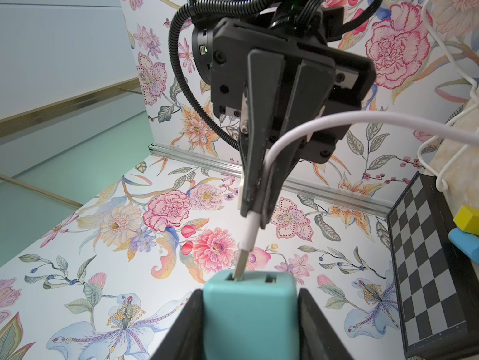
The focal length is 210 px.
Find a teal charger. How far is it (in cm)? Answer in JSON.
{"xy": [251, 307], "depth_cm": 8.2}
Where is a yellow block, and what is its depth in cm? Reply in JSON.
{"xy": [474, 220], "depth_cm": 31.7}
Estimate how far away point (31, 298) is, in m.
0.466
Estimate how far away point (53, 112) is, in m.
1.471
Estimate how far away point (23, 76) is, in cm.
132.9
